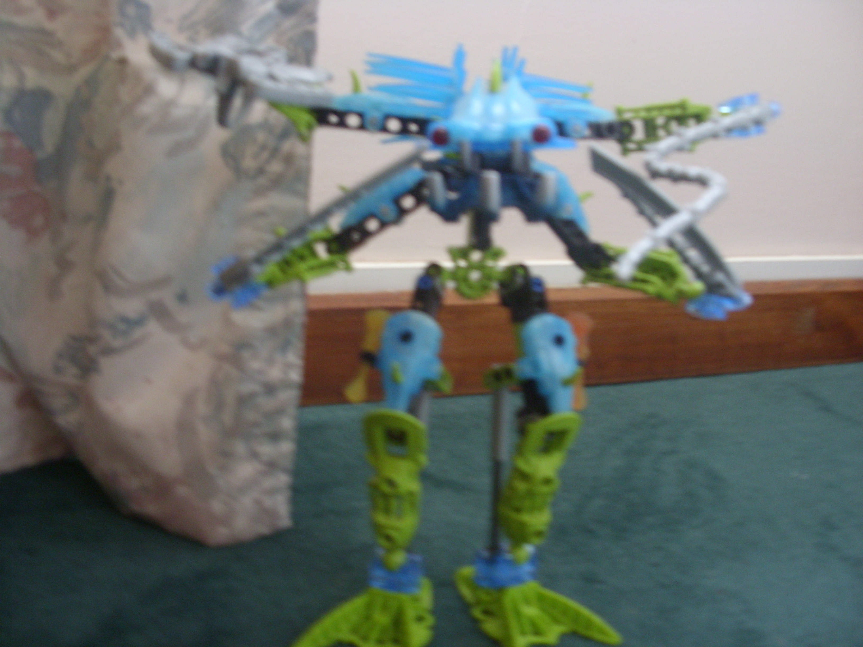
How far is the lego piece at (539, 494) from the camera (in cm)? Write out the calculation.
Edge pixels: (565, 411), (517, 563)
Real size ≈ 6.3 cm
Size in the image = sqrt((565 - 517)^2 + (563 - 411)^2) = 159 px
Focal length ≈ 950 px
Distance from the camera = focal length * real size / size in the image = 950 * 6.3 / 159 = 37.6 cm
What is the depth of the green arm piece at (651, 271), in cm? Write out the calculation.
Edge pixels: (586, 270), (699, 295)
Real size ≈ 4.5 cm
Size in the image = sqrt((699 - 586)^2 + (295 - 270)^2) = 116 px
Distance from the camera = focal length * real size / size in the image = 950 * 4.5 / 116 = 36.9 cm
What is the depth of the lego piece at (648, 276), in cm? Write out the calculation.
Edge pixels: (585, 271), (698, 295)
Real size ≈ 4.5 cm
Size in the image = sqrt((698 - 585)^2 + (295 - 271)^2) = 116 px
Distance from the camera = focal length * real size / size in the image = 950 * 4.5 / 116 = 36.9 cm
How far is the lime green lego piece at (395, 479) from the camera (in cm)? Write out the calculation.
Edge pixels: (383, 409), (397, 569)
Real size ≈ 6.4 cm
Size in the image = sqrt((397 - 383)^2 + (569 - 409)^2) = 161 px
Distance from the camera = focal length * real size / size in the image = 950 * 6.4 / 161 = 37.8 cm
